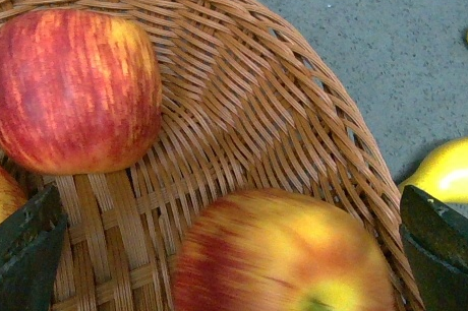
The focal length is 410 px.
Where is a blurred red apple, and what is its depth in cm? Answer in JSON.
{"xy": [283, 273], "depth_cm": 11.8}
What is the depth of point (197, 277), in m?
0.128
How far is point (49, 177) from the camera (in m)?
0.196
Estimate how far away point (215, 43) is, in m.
0.202
